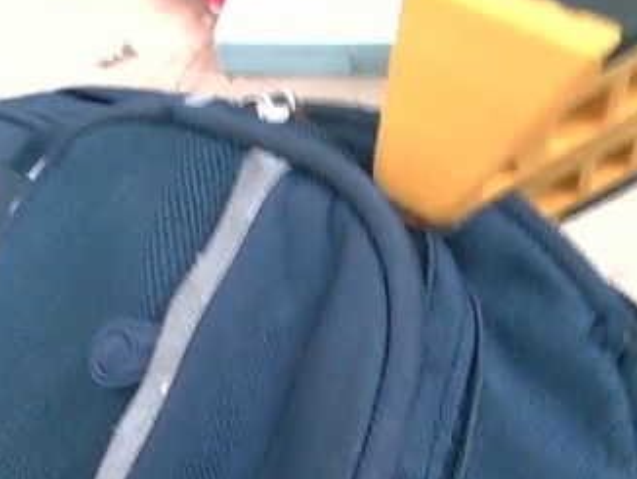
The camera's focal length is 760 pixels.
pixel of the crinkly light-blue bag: crinkly light-blue bag not found
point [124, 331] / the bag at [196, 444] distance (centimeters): 3
